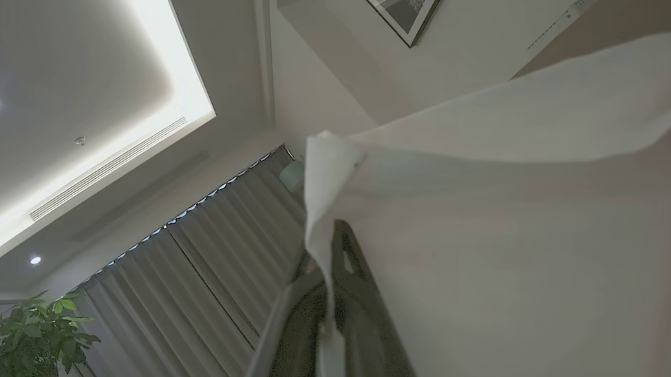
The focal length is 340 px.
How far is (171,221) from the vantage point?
3.445 metres

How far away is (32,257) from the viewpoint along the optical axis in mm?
2749

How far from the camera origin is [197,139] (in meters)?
3.119

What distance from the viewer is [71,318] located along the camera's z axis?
2.540m

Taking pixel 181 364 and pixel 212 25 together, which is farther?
pixel 181 364

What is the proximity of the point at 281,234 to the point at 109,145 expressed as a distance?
69.88 inches

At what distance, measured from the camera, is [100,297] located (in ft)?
10.302

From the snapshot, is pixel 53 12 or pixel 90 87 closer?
pixel 53 12

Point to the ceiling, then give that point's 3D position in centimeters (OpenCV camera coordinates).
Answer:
[24,44], at (-152.5, -71.2, 156.7)

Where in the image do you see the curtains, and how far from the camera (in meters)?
[209, 299], 3.280 meters

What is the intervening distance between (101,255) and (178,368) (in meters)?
1.354

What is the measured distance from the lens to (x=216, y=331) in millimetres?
3206

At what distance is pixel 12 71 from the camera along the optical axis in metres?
1.627

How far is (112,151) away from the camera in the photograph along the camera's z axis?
2604 mm

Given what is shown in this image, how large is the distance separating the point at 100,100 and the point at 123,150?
0.619 m

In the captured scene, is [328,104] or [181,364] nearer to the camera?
[328,104]

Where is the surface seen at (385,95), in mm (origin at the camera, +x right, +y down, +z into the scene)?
(289, -542, 1999)

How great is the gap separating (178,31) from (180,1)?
0.821 ft

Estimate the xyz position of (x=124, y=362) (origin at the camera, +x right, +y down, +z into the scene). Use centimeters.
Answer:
(-200.0, 165.8, 300.6)
